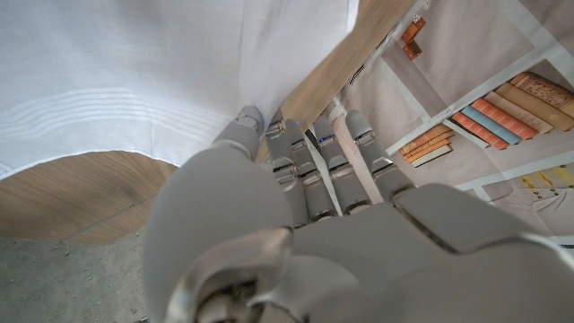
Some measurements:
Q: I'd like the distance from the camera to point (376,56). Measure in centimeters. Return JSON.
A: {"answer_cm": 50.1}
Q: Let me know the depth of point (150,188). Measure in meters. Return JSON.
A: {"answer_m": 0.417}
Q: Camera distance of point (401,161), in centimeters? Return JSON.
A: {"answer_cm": 57.1}
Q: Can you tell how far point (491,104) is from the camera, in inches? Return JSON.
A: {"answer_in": 14.7}
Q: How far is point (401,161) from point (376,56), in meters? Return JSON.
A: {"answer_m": 0.273}
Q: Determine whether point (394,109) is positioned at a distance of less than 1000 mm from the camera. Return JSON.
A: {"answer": true}
